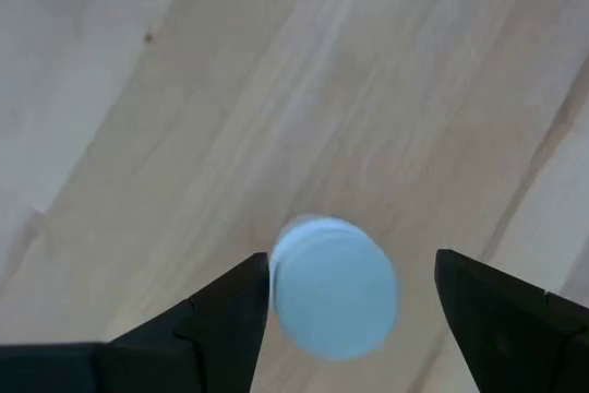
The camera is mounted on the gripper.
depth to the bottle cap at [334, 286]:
10 centimeters.
